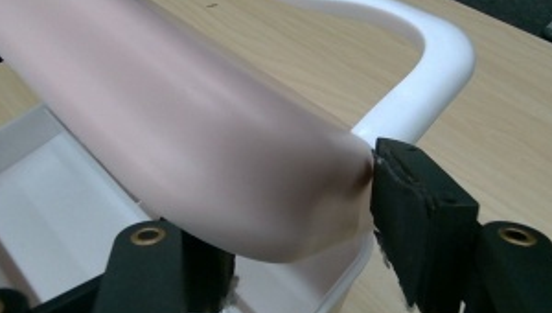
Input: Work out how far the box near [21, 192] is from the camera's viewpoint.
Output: The box near [21, 192] sits about 354 mm away.
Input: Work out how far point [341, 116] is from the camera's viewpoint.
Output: Point [341, 116] sits about 406 mm away.
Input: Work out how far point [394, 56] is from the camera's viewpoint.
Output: Point [394, 56] sits about 453 mm away.
